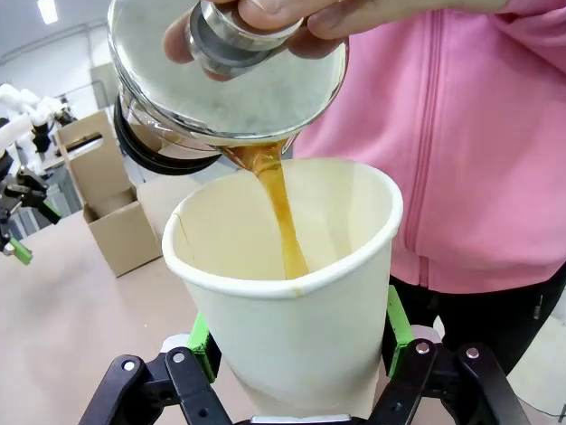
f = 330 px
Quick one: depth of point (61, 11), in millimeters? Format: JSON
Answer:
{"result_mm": 3389}
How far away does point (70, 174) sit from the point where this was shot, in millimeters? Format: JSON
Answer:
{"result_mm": 412}
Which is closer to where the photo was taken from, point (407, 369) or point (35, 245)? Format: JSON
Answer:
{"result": "point (407, 369)"}
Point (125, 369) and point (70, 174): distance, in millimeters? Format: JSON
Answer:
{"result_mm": 428}
